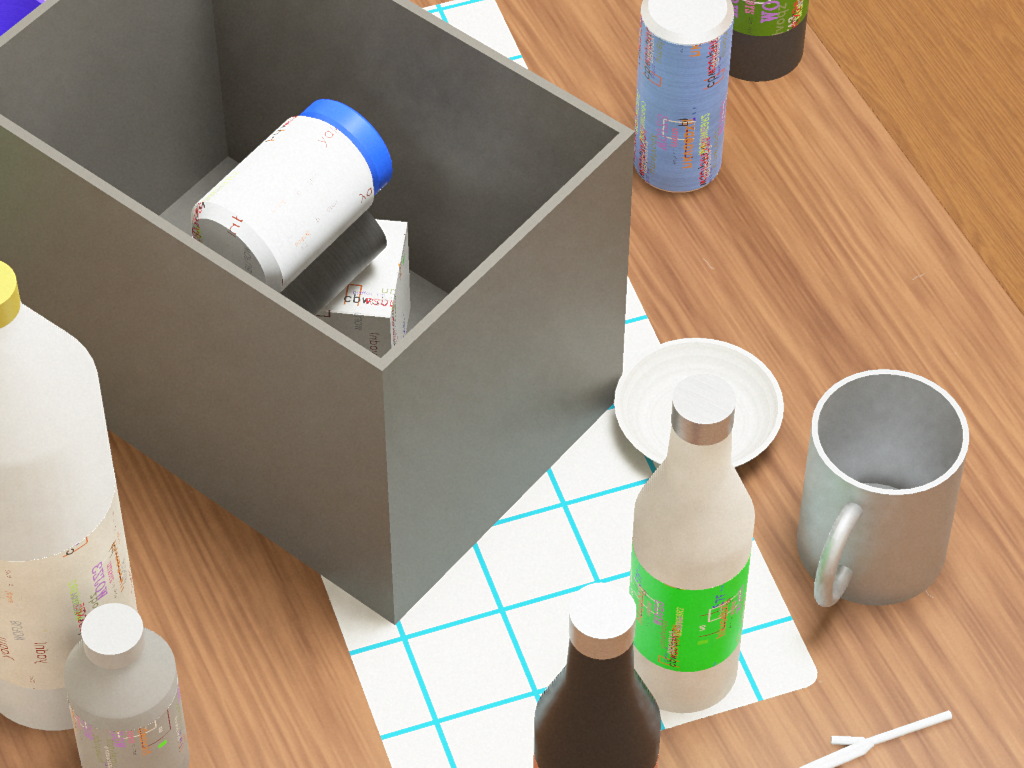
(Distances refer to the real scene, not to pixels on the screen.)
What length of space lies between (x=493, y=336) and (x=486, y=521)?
0.507 feet

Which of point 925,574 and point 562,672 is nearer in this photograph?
point 562,672

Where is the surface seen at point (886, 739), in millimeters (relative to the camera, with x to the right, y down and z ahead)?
(195, 185, 1590)

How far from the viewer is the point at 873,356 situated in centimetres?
175.1

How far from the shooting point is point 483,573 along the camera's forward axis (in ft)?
5.437

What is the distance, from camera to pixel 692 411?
1.435 m

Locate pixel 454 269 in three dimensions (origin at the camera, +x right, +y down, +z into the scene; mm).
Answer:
(-33, -66, 1753)

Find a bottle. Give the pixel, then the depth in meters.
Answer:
(692, 555), 1.492 meters

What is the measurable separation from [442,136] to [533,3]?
11.05 inches

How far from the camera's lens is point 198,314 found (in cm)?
155.2

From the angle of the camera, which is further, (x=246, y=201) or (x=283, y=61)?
(x=283, y=61)

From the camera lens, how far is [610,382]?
1.709 metres

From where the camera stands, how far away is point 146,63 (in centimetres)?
171.6

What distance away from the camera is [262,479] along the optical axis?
64.07 inches

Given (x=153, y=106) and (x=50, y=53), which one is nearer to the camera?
(x=50, y=53)

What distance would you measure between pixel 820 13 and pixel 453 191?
135.7 centimetres

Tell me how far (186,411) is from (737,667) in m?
0.324

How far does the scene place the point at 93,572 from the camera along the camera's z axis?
150.7cm
